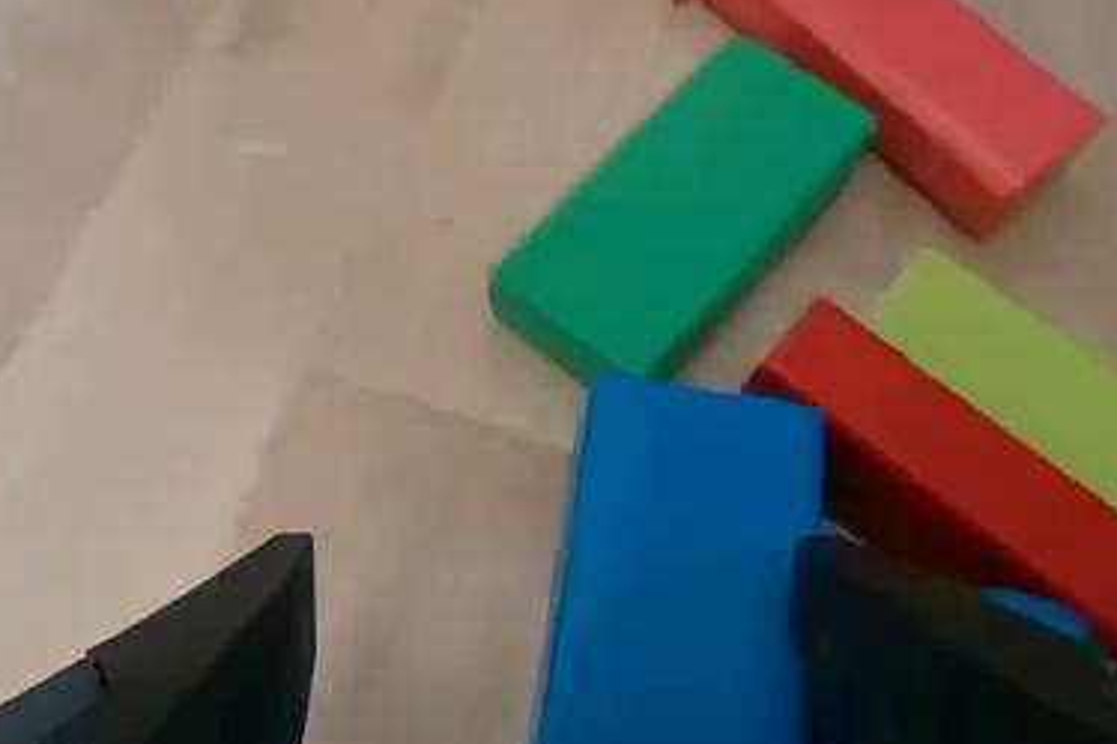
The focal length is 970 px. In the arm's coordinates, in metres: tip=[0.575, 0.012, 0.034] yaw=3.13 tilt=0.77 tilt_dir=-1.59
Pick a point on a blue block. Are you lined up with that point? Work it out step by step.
Blue block: pixel (670, 640)
Where the gripper would land, going straight down: (547, 609)
Gap right in the image ≈ 0.014 m
Gap up in the image ≈ -0.004 m
Image right, in the arm's axes = (cos(yaw), sin(yaw)) = (cos(3.13), sin(3.13)) = (-1.000, 0.012)
Image up, in the arm's axes = (-sin(yaw), cos(yaw)) = (-0.012, -1.000)
Move = gap right × image right + gap up × image up = 0.014 × (-1.000, 0.012) + (-0.004) × (-0.012, -1.000) = (-0.014, 0.004) m
New position = tip + move = (0.575, 0.012) + (-0.014, 0.004) = (0.561, 0.016) m
Length of the move = √((-0.014)² + 0.004²) = 0.015 m
Lined up (within 0.02 m)? 0.015 < 0.02, so yes
